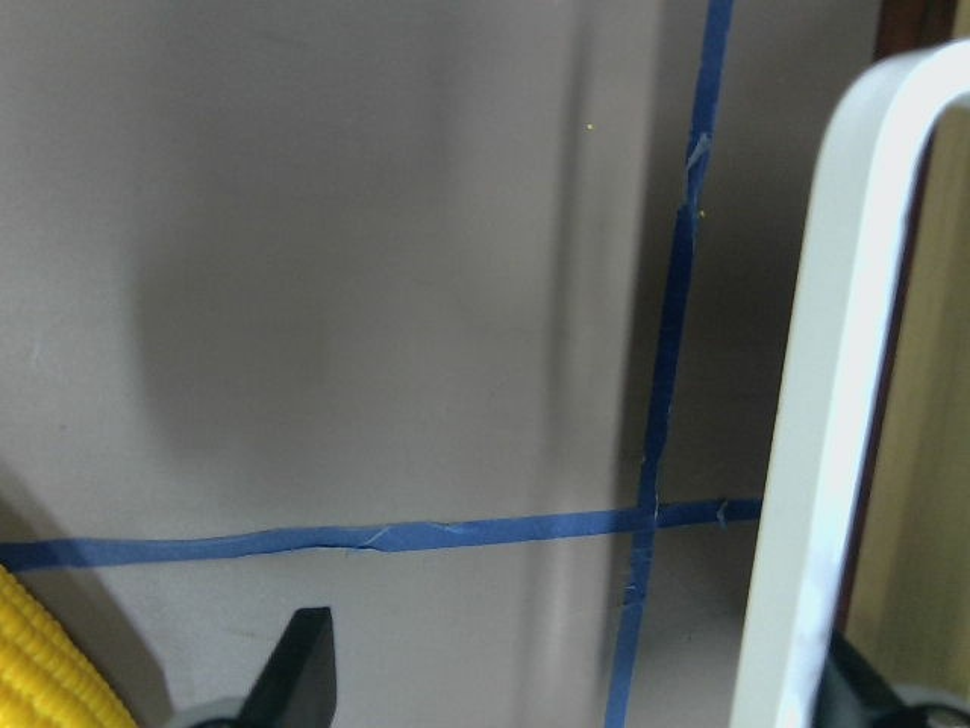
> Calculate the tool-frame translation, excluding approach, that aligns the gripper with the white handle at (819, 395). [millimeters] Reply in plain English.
Approximately 47 millimeters to the right and 56 millimeters up.
